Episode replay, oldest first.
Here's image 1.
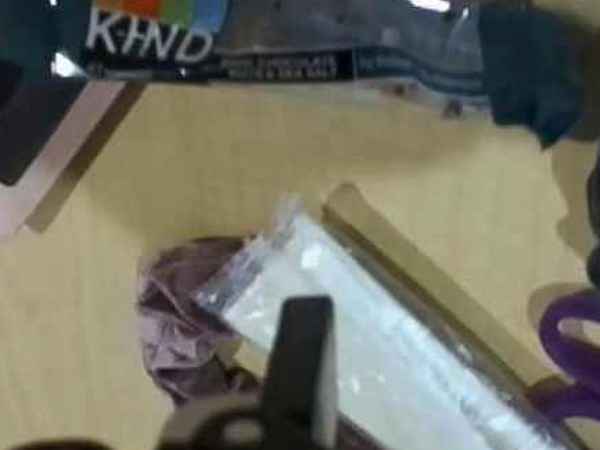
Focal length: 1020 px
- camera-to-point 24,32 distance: 28.6 centimetres
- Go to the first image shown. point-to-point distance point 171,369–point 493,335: 12.4 centimetres
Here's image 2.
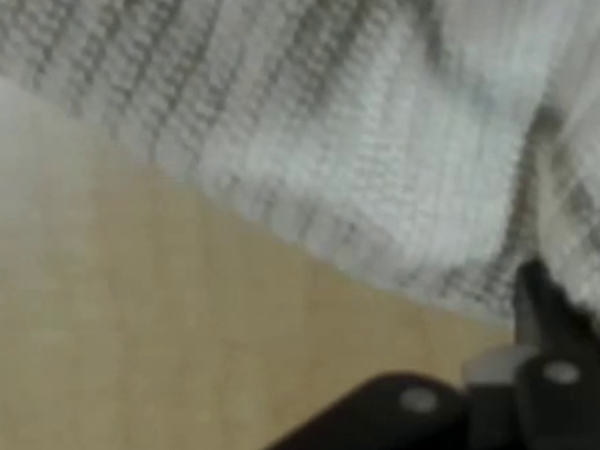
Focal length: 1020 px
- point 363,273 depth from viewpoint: 16.9 centimetres
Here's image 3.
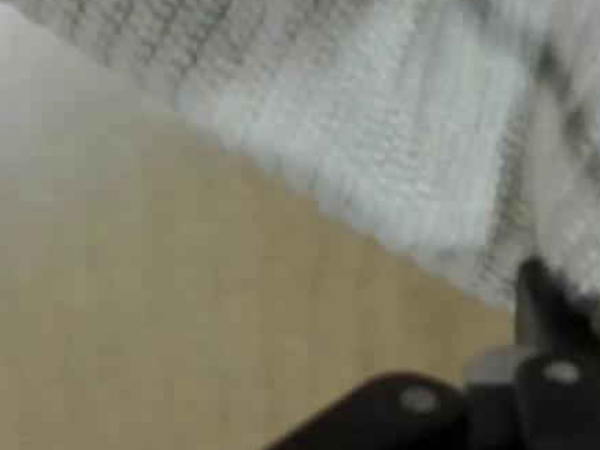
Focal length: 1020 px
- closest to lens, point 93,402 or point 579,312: point 579,312
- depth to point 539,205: 15.2 centimetres
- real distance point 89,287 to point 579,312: 9.9 centimetres
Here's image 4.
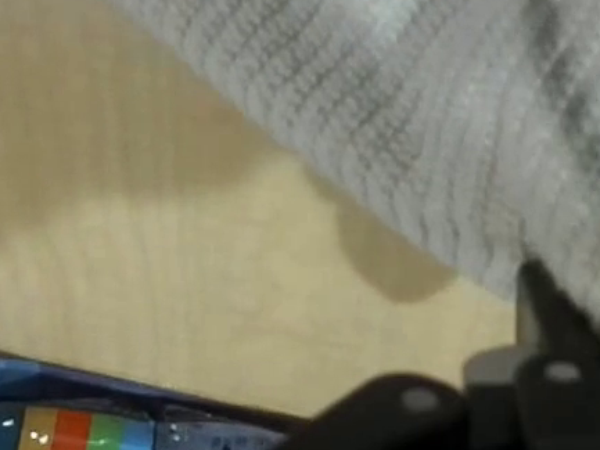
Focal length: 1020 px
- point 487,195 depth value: 16.0 centimetres
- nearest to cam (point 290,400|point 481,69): point 481,69
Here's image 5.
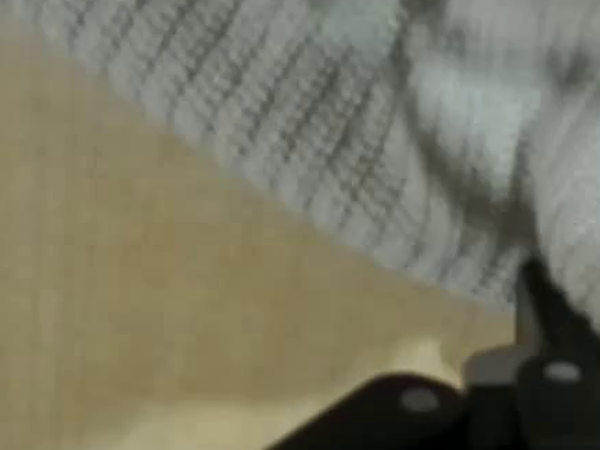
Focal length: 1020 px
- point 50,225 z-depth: 20.2 centimetres
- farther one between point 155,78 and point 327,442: point 155,78
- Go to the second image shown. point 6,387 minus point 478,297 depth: 3.0 centimetres
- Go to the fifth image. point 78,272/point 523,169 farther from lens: point 78,272
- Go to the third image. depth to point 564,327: 14.4 centimetres
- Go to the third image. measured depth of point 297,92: 16.4 centimetres
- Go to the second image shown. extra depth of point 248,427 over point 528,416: 7.3 centimetres
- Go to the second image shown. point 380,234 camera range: 16.3 centimetres
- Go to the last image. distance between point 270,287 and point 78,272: 3.9 centimetres
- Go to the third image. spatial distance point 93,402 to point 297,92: 8.5 centimetres
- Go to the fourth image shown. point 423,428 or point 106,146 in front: point 423,428
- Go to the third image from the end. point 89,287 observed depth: 20.3 centimetres
